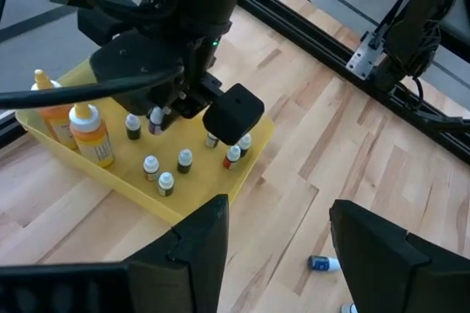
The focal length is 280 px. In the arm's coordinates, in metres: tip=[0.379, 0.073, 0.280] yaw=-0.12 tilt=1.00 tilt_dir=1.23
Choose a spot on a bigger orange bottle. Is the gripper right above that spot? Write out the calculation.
Bigger orange bottle: pixel (55, 114)
Where the gripper would land: (190, 305)
Offset right in the image: about -0.178 m
Offset up in the image: about 0.161 m
Image right, in the arm's axes = (cos(yaw), sin(yaw)) = (cos(-0.12), sin(-0.12)) = (0.993, -0.120)
Image up, in the arm's axes = (-sin(yaw), cos(yaw)) = (0.120, 0.993)
Move = offset right * image right + offset up * image up = -0.178 * (0.993, -0.120) + 0.161 * (0.120, 0.993) = (-0.157, 0.181) m
Goal = tip + move = (0.379, 0.073) + (-0.157, 0.181) = (0.222, 0.254) m
Distance to move = sqrt((-0.157)^2 + 0.181^2) = 0.240 m
Lined up (within 0.02 m)? 0.240 >= 0.02, so no
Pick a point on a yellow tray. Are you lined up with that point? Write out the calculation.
Yellow tray: pixel (209, 181)
Where the gripper would land: (190, 305)
Offset right in the image: about 0.003 m
Offset up in the image: about 0.158 m
Image right, in the arm's axes = (cos(yaw), sin(yaw)) = (cos(-0.12), sin(-0.12)) = (0.993, -0.120)
Image up, in the arm's axes = (-sin(yaw), cos(yaw)) = (0.120, 0.993)
Move = offset right * image right + offset up * image up = 0.003 * (0.993, -0.120) + 0.158 * (0.120, 0.993) = (0.022, 0.157) m
Goal = tip + move = (0.379, 0.073) + (0.022, 0.157) = (0.401, 0.230) m
Distance to move = sqrt(0.022^2 + 0.157^2) = 0.159 m
Lined up (within 0.02 m)? 0.159 >= 0.02, so no
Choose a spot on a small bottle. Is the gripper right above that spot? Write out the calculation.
Small bottle: pixel (87, 125)
Where the gripper would land: (190, 305)
Offset right in the image: about -0.138 m
Offset up in the image: about 0.144 m
Image right, in the arm's axes = (cos(yaw), sin(yaw)) = (cos(-0.12), sin(-0.12)) = (0.993, -0.120)
Image up, in the arm's axes = (-sin(yaw), cos(yaw)) = (0.120, 0.993)
Move = offset right * image right + offset up * image up = -0.138 * (0.993, -0.120) + 0.144 * (0.120, 0.993) = (-0.120, 0.160) m
Goal = tip + move = (0.379, 0.073) + (-0.120, 0.160) = (0.259, 0.233) m
Distance to move = sqrt((-0.120)^2 + 0.160^2) = 0.200 m
Lined up (within 0.02 m)? 0.200 >= 0.02, so no
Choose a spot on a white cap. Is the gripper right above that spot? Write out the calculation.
White cap: pixel (151, 162)
Where the gripper would land: (190, 305)
Offset right in the image: about -0.074 m
Offset up in the image: about 0.146 m
Image right, in the arm's axes = (cos(yaw), sin(yaw)) = (cos(-0.12), sin(-0.12)) = (0.993, -0.120)
Image up, in the arm's axes = (-sin(yaw), cos(yaw)) = (0.120, 0.993)
Move = offset right * image right + offset up * image up = -0.074 * (0.993, -0.120) + 0.146 * (0.120, 0.993) = (-0.056, 0.154) m
Goal = tip + move = (0.379, 0.073) + (-0.056, 0.154) = (0.323, 0.227) m
Distance to move = sqrt((-0.056)^2 + 0.154^2) = 0.164 m
Lined up (within 0.02 m)? 0.164 >= 0.02, so no
